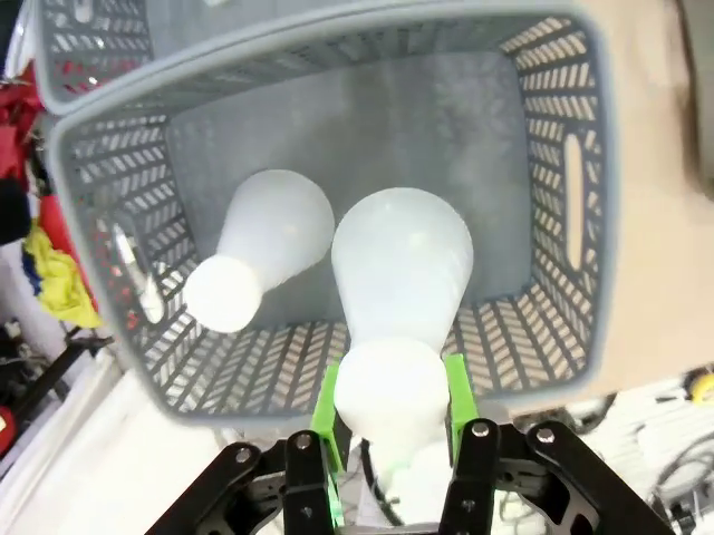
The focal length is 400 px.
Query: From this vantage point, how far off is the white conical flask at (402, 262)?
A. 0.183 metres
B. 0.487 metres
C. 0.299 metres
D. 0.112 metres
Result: A
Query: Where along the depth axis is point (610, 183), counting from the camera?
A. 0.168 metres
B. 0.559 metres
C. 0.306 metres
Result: A
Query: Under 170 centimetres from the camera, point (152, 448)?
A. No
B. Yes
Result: B
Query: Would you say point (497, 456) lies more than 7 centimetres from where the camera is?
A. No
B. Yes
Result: B
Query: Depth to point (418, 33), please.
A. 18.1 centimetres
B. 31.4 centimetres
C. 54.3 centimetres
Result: A
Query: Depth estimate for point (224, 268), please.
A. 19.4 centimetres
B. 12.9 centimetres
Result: A
